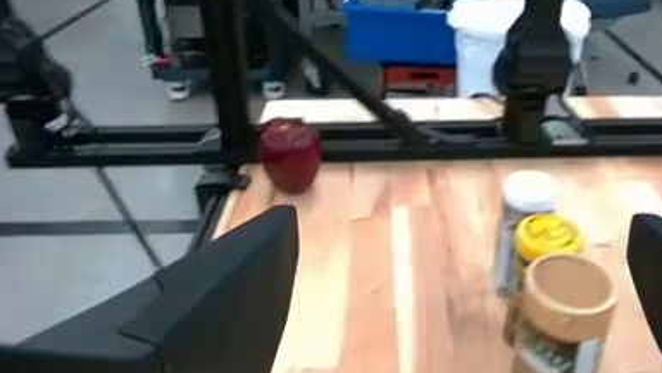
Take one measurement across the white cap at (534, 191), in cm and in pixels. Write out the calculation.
Physical size ≈ 4.7 cm
Edge pixels: (504, 191), (559, 191)
Apparent size = 559 - 504 = 55 px
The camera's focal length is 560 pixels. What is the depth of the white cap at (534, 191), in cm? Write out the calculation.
Distance = focal length × physical size / apparent size = 560 × 4.7 / 55 = 47.9 cm
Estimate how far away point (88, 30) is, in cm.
350.3
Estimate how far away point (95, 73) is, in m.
2.908
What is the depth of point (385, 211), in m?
0.618
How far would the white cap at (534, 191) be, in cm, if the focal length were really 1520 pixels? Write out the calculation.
Distance = focal length × physical size / apparent size = 1520 × 4.7 / 55 = 129.9 cm
